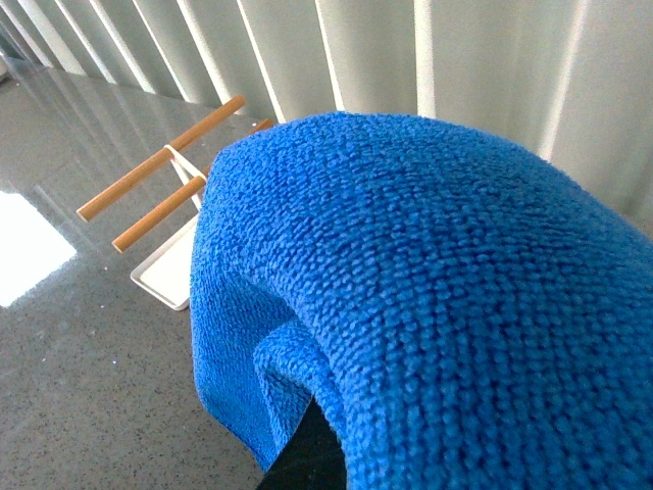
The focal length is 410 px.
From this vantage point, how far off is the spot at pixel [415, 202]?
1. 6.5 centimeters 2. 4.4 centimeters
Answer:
1
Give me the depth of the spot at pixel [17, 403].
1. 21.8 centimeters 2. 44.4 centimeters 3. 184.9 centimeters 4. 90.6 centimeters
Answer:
2
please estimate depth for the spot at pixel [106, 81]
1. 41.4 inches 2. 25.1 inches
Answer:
1
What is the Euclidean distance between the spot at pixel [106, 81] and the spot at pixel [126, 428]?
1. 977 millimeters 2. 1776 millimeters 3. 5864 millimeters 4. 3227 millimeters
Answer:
1
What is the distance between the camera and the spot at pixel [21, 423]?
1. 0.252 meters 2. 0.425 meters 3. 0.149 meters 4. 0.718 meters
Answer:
2
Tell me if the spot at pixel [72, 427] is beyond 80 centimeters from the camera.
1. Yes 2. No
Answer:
2
